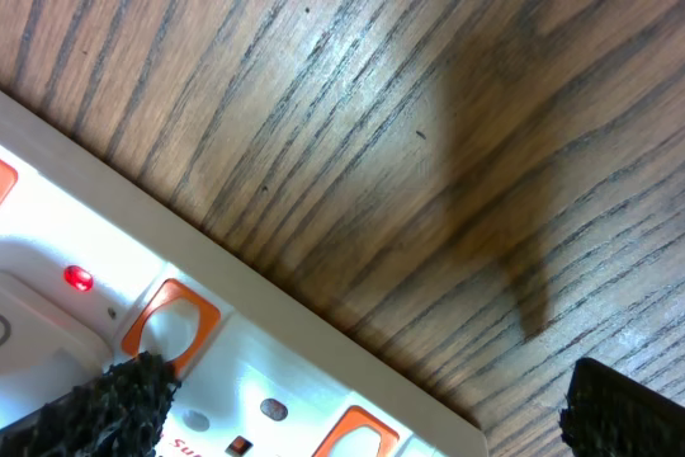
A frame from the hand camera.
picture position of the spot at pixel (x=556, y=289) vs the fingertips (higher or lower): Higher.
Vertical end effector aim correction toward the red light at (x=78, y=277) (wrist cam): Up.
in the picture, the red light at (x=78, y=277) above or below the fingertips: Above.
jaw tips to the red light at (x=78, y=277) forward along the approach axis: 0.009 meters.
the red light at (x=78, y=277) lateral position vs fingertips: 0.068 meters left.
